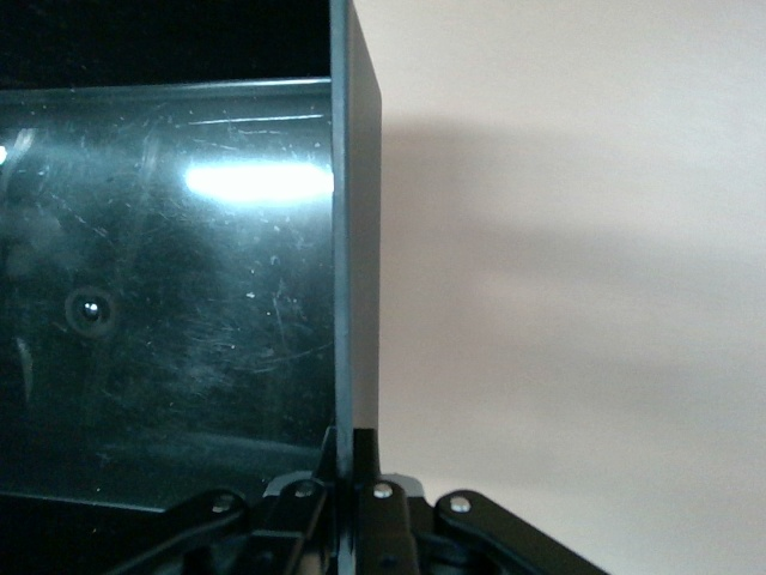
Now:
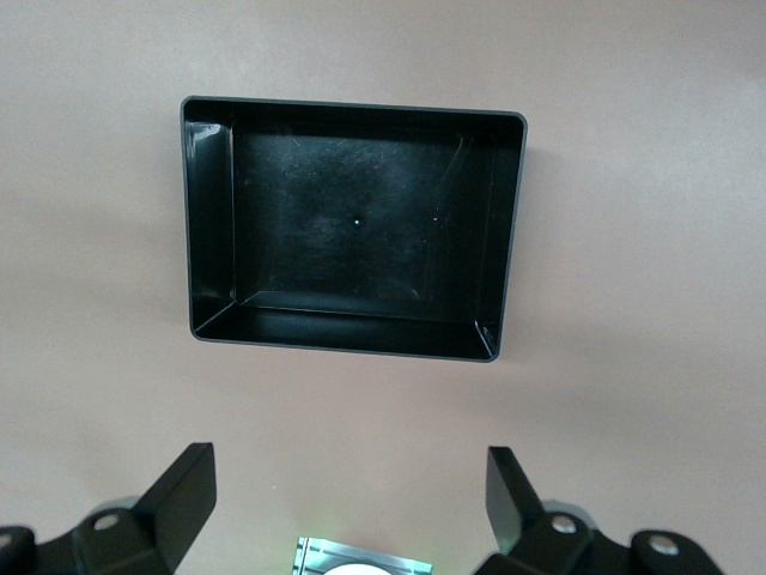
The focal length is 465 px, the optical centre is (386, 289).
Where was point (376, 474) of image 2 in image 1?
out of view
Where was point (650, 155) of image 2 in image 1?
out of view
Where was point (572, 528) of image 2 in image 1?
on the gripper
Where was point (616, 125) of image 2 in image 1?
out of view
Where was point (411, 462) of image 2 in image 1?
out of view
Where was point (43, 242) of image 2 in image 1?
out of view
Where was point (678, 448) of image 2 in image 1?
out of view
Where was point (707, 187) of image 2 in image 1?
out of view
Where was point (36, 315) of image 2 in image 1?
out of view
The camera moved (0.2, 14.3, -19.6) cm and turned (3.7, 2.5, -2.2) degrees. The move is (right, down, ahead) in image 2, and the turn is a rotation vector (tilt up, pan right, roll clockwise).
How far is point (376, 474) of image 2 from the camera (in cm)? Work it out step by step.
In image 1: out of view, so can't triangulate
Estimated depth ≈ 62.2 cm
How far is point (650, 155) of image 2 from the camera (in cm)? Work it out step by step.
In image 1: out of view, so can't triangulate
Estimated depth ≈ 50.8 cm
